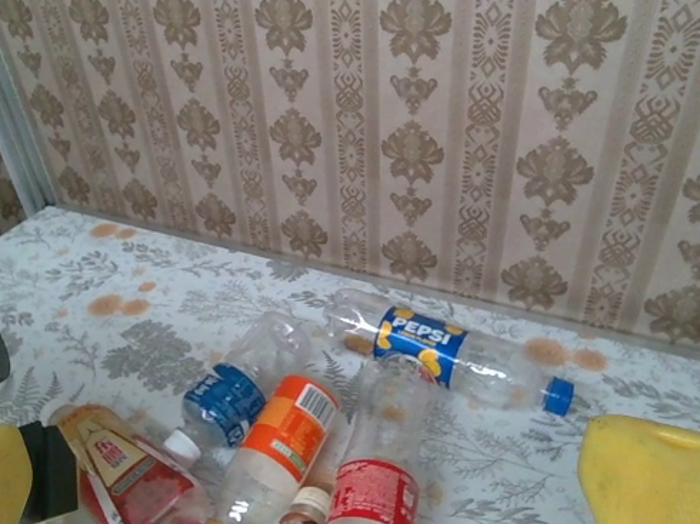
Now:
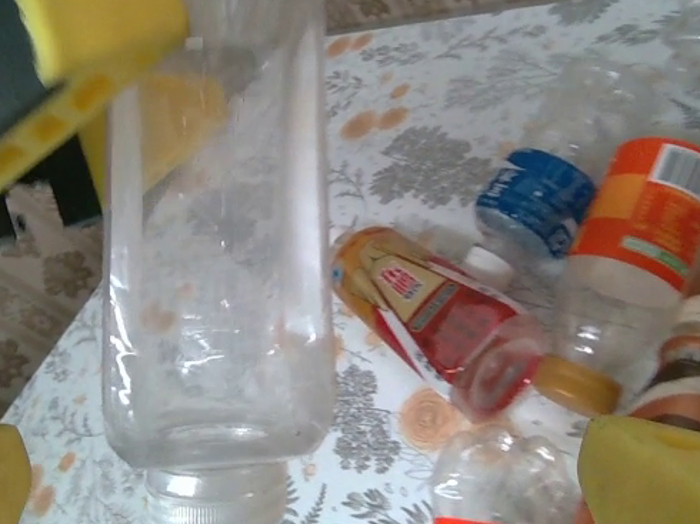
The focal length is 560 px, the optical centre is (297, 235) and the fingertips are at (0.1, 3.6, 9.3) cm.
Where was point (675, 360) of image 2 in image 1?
out of view
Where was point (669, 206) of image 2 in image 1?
[302, 424]
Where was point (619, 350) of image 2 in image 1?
[256, 520]
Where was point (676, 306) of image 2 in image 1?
[294, 492]
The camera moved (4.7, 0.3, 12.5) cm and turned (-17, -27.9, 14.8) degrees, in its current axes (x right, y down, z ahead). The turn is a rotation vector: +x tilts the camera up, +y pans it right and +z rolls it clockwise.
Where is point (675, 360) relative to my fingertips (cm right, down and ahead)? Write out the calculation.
Same point in image 1: out of view, so can't triangulate
Depth ≈ 25.6 cm
Right of the camera ≈ 17.5 cm
Down from the camera ≈ 5.8 cm
From the fingertips = (right, down, depth) − fingertips = (17.5, 5.8, 25.6) − (0.1, 3.6, 9.3) = (17.4, 2.2, 16.3) cm
If I closed now, would that point be between the fingertips? no
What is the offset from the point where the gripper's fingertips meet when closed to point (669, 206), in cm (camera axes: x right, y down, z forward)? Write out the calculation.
Same point in image 1: (302, 424)
Lens distortion: too large to triangulate
Depth ≈ 28.0 cm
Right of the camera ≈ 18.9 cm
Down from the camera ≈ -1.5 cm
From the fingertips = (right, down, depth) − fingertips = (18.9, -1.5, 28.0) − (0.1, 3.6, 9.3) = (18.8, -5.1, 18.7) cm
If I closed now, would that point be between the fingertips? no
